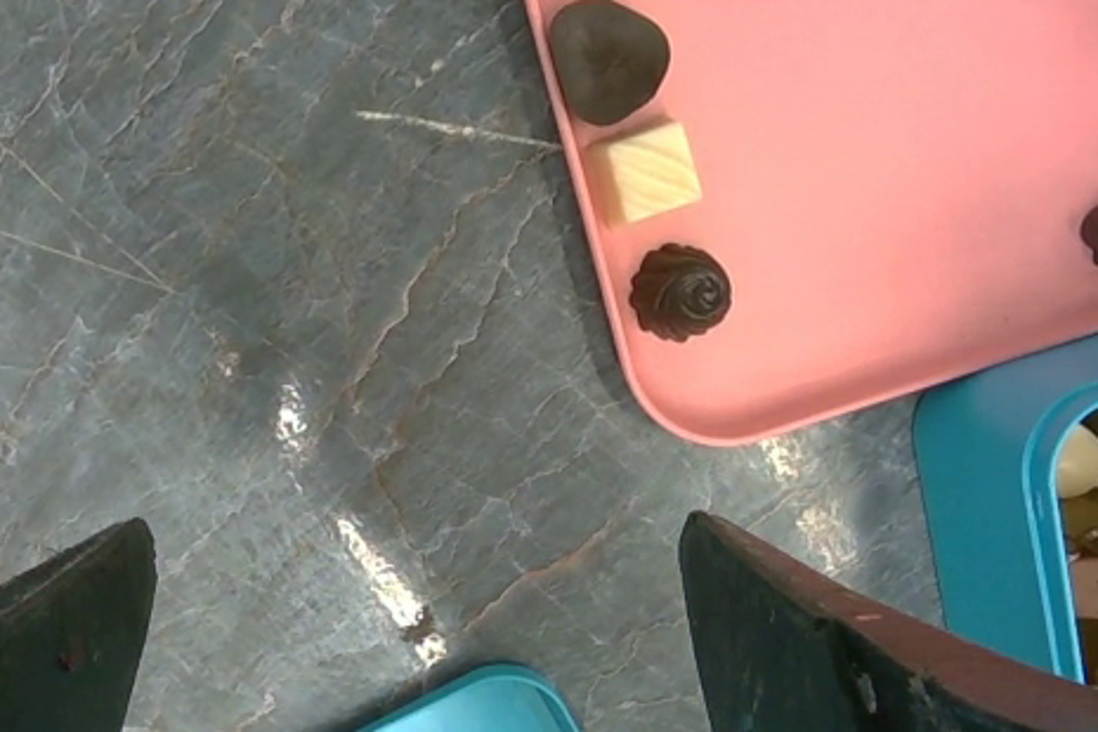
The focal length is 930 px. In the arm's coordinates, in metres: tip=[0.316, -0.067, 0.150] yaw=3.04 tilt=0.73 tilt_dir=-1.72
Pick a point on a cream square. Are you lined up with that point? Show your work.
Cream square: pixel (643, 168)
Spot straight below the gripper: (402, 414)
Gap right in the image: about 0.068 m
Gap up in the image: about 0.072 m
Image right, in the arm's axes = (cos(yaw), sin(yaw)) = (cos(3.04), sin(3.04)) = (-0.995, 0.101)
Image up, in the arm's axes = (-sin(yaw), cos(yaw)) = (-0.101, -0.995)
Move = gap right * image right + gap up * image up = 0.068 * (-0.995, 0.101) + 0.072 * (-0.101, -0.995) = (-0.075, -0.065) m
Goal = tip + move = (0.316, -0.067) + (-0.075, -0.065) = (0.241, -0.132) m
Length of the move = sqrt((-0.075)^2 + (-0.065)^2) = 0.099 m
Lined up (within 0.02 m)? 0.099 >= 0.02, so no
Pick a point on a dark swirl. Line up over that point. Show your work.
Dark swirl: pixel (678, 289)
Spot straight below the gripper: (402, 414)
Gap right in the image: about 0.080 m
Gap up in the image: about 0.038 m
Image right, in the arm's axes = (cos(yaw), sin(yaw)) = (cos(3.04), sin(3.04)) = (-0.995, 0.101)
Image up, in the arm's axes = (-sin(yaw), cos(yaw)) = (-0.101, -0.995)
Move = gap right * image right + gap up * image up = 0.080 * (-0.995, 0.101) + 0.038 * (-0.101, -0.995) = (-0.083, -0.030) m
Goal = tip + move = (0.316, -0.067) + (-0.083, -0.030) = (0.233, -0.097) m
Length of the move = sqrt((-0.083)^2 + (-0.030)^2) = 0.088 m
Lined up already (within 0.02 m)? 0.088 >= 0.02, so no
